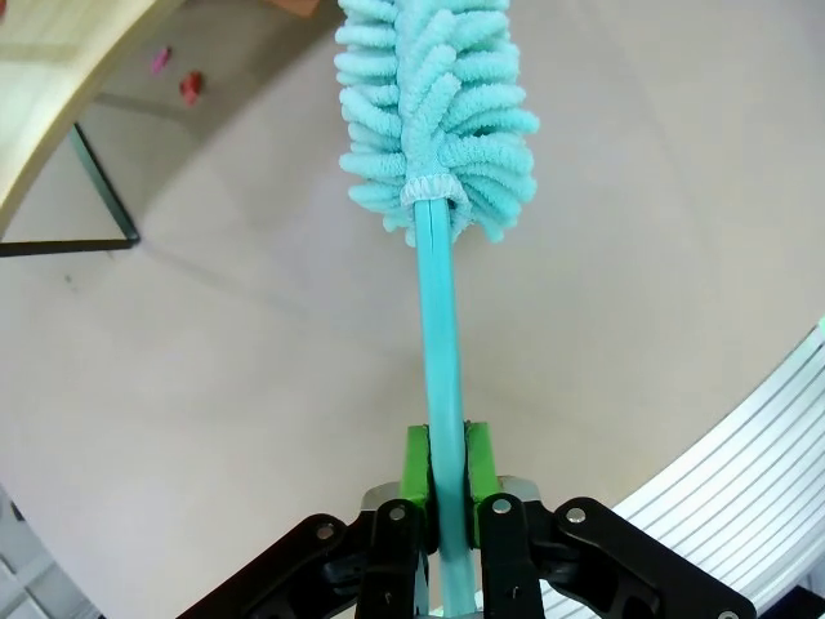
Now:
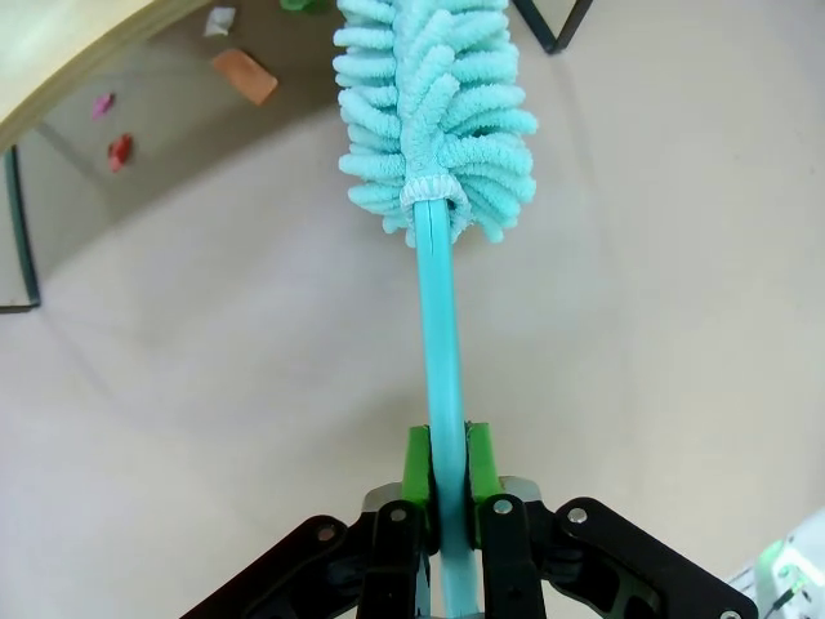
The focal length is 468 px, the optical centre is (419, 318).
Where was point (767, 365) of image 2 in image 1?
[777, 128]
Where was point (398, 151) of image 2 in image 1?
moved
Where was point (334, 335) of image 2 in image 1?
hidden
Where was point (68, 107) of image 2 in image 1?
[124, 73]
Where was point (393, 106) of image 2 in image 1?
moved
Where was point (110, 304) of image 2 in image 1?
[214, 209]
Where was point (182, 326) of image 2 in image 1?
[289, 201]
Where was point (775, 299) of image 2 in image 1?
[765, 76]
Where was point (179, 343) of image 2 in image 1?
[290, 216]
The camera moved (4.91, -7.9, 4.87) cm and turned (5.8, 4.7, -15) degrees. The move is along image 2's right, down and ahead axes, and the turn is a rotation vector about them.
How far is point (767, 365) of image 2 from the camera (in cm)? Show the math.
Match in image 1: (777, 128)
Lens distortion: too large to triangulate
Depth by eye: about 25.8 cm
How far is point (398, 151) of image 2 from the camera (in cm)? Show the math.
Match in image 1: it moved, so can't triangulate
Depth by eye: about 12.4 cm
